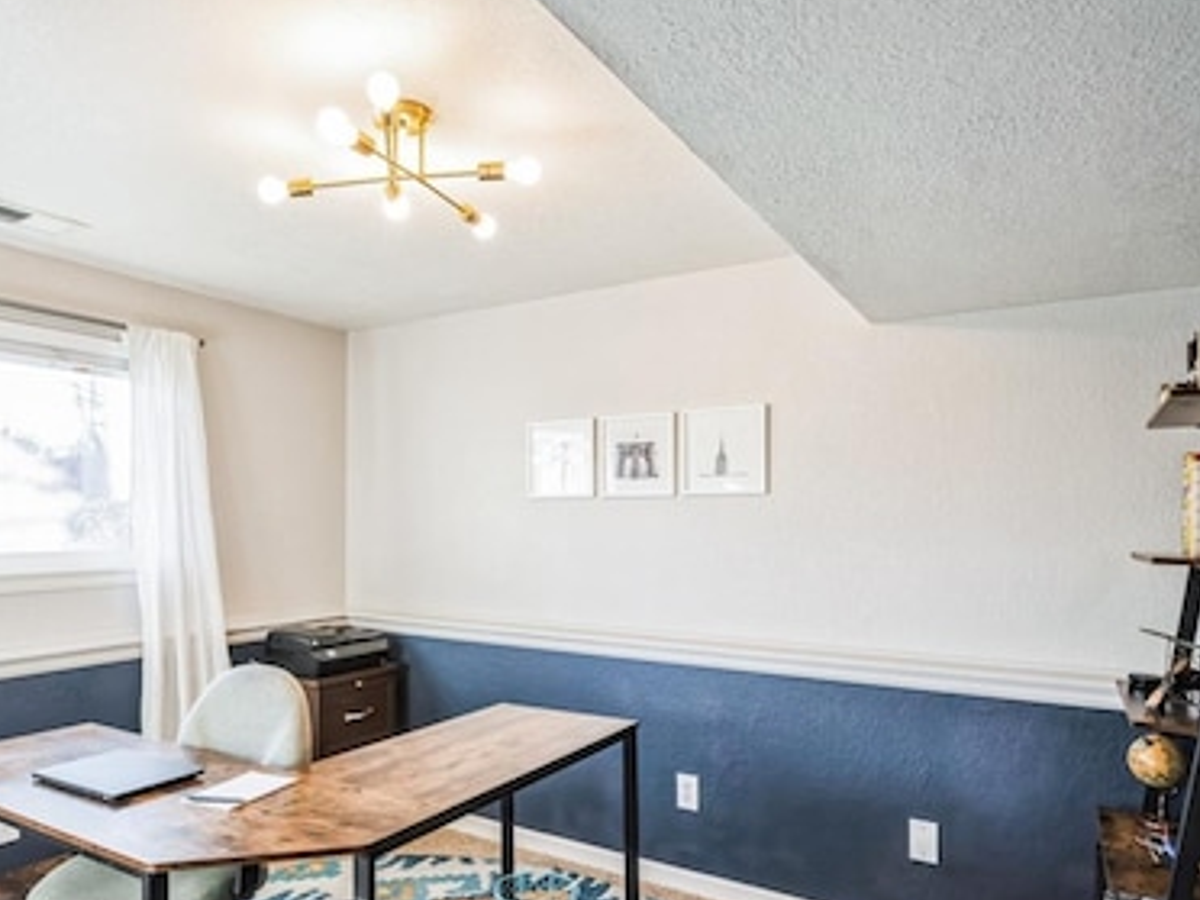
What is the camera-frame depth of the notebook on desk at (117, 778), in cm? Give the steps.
Opposite edges: (48, 788), (190, 752)
Physical size across the view ≈ 33.6 cm
Size in pixels = √((190 - 48)² + (788 - 752)²) = 146 px
Focal length ≈ 890 px
Distance from the camera = focal length · physical size / size in pixels = 890 · 33.6 / 146 = 204.8 cm
